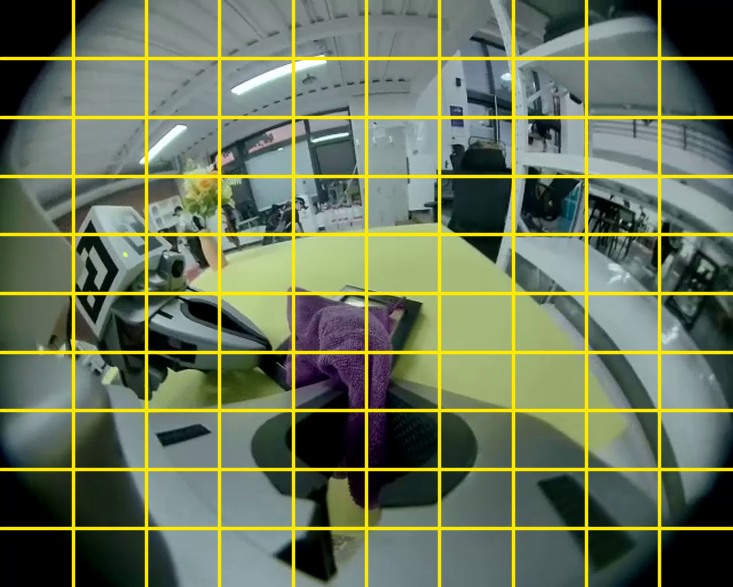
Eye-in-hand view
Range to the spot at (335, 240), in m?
0.5 metres
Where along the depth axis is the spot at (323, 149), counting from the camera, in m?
3.0 metres
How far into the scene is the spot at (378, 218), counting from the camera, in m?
3.3 metres
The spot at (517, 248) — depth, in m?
0.6 metres
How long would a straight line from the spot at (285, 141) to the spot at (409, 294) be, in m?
4.5 metres
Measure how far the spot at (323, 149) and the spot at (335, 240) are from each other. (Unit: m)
3.9 metres
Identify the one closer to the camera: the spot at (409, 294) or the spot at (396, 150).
the spot at (409, 294)
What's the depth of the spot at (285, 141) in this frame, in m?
2.8 metres
